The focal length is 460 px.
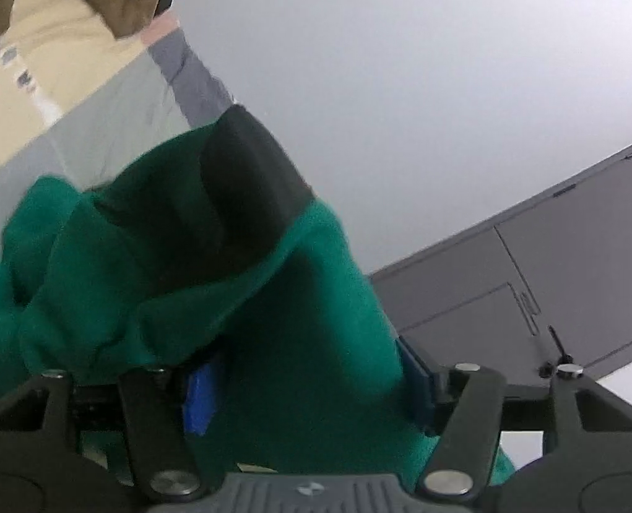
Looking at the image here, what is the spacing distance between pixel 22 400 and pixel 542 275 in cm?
175.4

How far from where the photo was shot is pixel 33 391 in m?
0.081

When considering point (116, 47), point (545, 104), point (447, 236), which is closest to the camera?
point (116, 47)

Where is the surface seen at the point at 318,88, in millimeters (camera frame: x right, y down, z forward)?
(8, -580, 1536)

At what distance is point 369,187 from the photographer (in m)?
1.791

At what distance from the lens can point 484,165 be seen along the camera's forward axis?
175.7 centimetres

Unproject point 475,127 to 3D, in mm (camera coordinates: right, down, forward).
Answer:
(610, -490, 1653)

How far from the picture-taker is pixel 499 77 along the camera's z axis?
1524mm

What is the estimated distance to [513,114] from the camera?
1622 mm

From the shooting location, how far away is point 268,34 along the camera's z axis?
1405 millimetres

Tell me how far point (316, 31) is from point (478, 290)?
43.46 inches

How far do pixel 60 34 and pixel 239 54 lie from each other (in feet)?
3.766

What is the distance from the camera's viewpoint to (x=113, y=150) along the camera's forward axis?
41.0 cm

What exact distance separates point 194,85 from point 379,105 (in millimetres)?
1104

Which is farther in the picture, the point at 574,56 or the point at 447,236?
the point at 447,236

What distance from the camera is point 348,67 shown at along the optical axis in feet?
4.898

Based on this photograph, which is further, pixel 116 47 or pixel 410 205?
pixel 410 205

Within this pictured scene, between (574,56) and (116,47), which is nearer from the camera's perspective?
(116,47)

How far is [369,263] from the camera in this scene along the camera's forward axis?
2.027 meters

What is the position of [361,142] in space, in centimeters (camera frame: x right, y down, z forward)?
(16.6, -42.1, 167.0)

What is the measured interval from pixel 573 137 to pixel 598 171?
0.194 metres

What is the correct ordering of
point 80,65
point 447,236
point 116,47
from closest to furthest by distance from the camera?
point 80,65
point 116,47
point 447,236

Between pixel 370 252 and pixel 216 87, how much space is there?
1410 mm
